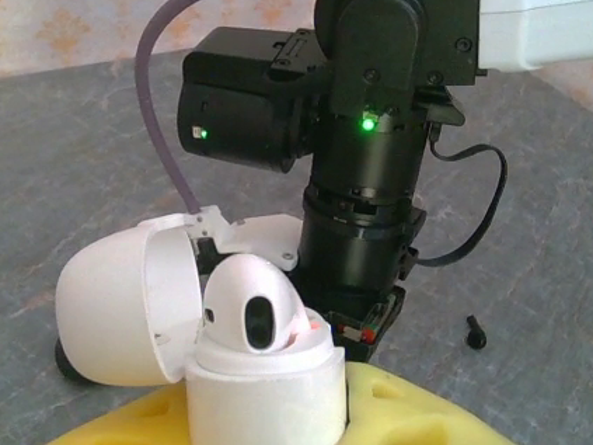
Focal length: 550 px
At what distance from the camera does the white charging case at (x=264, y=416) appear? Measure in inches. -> 2.5
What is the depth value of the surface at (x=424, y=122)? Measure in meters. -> 0.270
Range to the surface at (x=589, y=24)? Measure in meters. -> 0.207
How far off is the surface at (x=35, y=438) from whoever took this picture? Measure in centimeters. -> 32.6
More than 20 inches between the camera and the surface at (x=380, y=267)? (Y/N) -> N
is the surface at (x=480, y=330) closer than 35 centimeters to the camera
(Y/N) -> N
